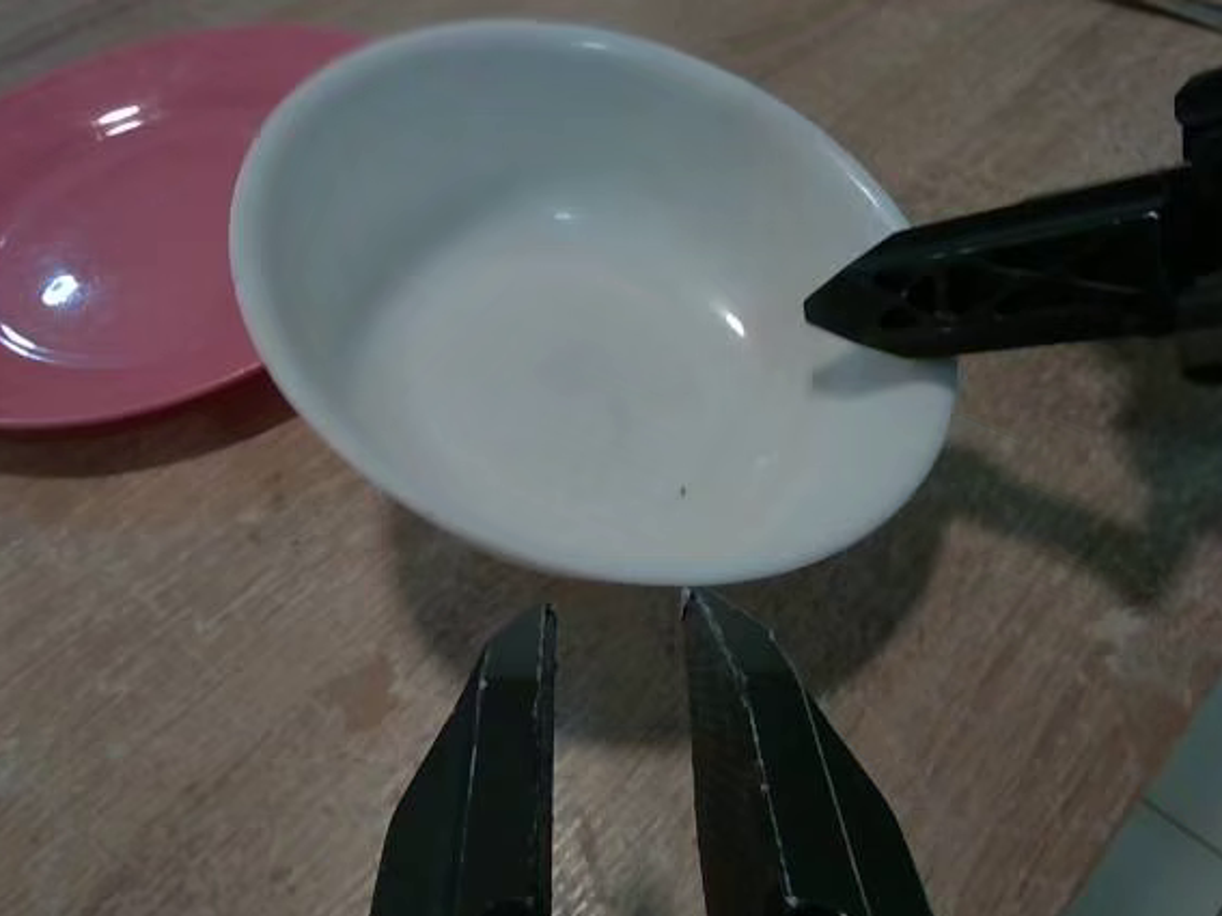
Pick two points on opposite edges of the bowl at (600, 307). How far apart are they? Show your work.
Real size ≈ 14.7 cm
Endpoints: (259, 137), (928, 471)
Apparent size = sqrt((928 - 259)^2 + (471 - 137)^2) = 748 px
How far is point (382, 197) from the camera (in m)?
0.20
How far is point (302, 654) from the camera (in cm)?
20.9
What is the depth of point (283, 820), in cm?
18.6
